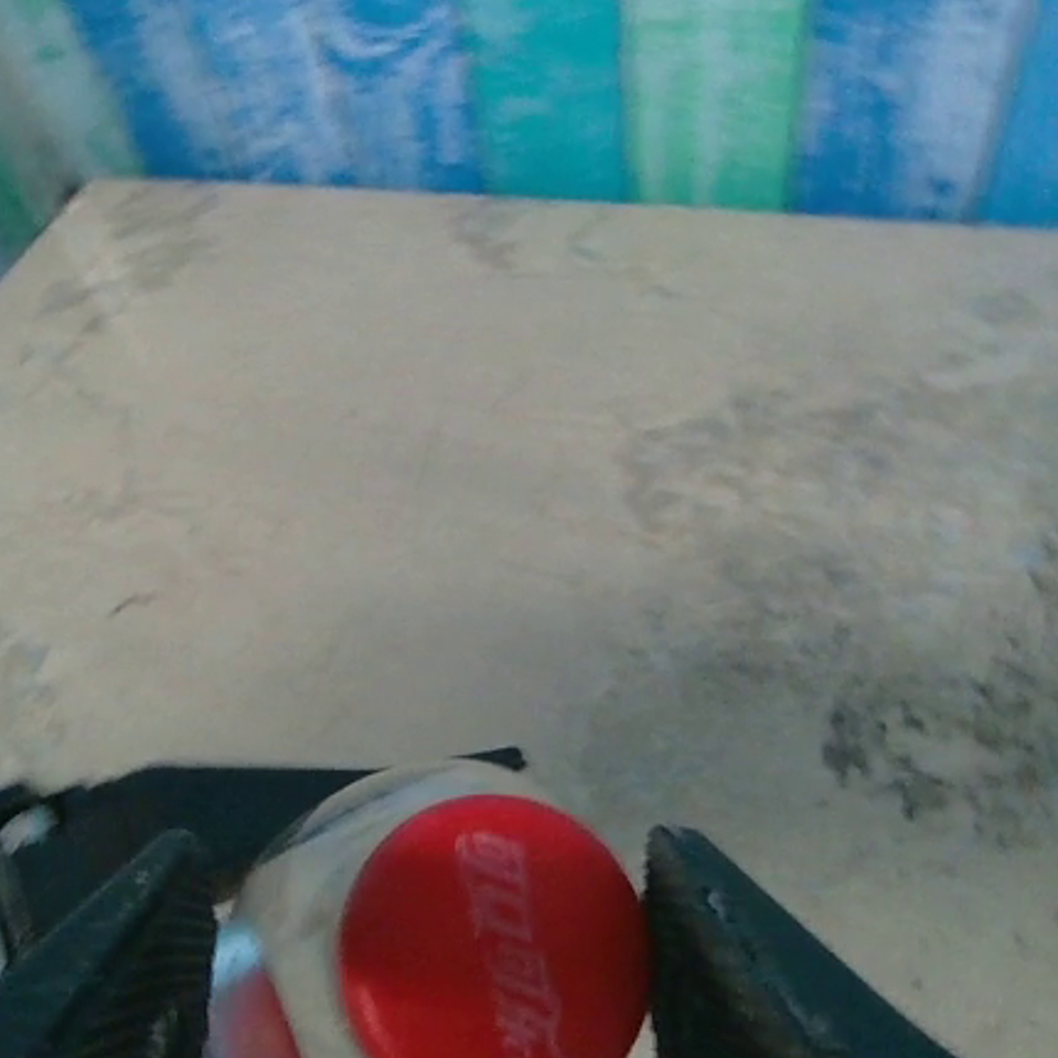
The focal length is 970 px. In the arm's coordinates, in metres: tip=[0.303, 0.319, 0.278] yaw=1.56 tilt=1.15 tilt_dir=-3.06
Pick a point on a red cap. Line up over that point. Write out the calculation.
Red cap: at (493, 960)
Where the gripper would land: (428, 881)
Error right in the image ≈ 0.006 m
Error up in the image ≈ -0.010 m
Image right, in the arm's axes = (cos(yaw), sin(yaw)) = (cos(1.56), sin(1.56)) = (0.011, 1.000)
Image up, in the arm's axes = (-sin(yaw), cos(yaw)) = (-1.000, 0.011)
Move = error right × image right + error up × image up = 0.006 × (0.011, 1.000) + (-0.010) × (-1.000, 0.011) = (0.010, 0.006) m
New position = tip + move = (0.303, 0.319) + (0.010, 0.006) = (0.313, 0.325) m
Distance to move = √(0.010² + 0.006²) = 0.012 m
Lined up before moving (within 0.02 m)? 0.012 < 0.02, so yes
